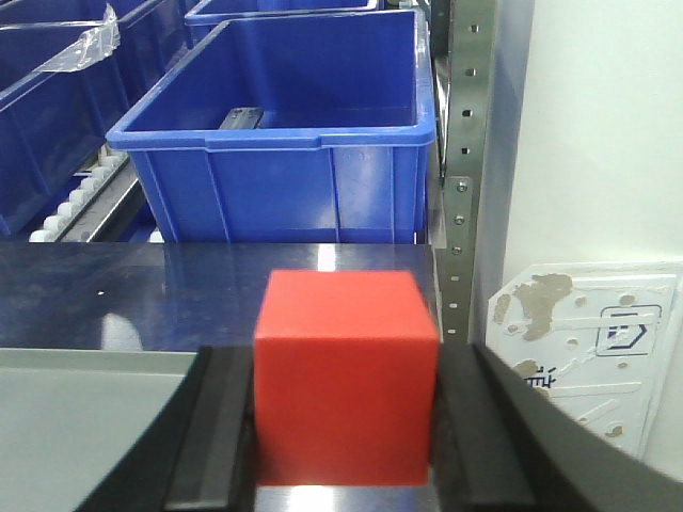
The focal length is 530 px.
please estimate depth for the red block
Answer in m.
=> 0.094
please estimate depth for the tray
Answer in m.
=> 0.382
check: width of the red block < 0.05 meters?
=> Yep
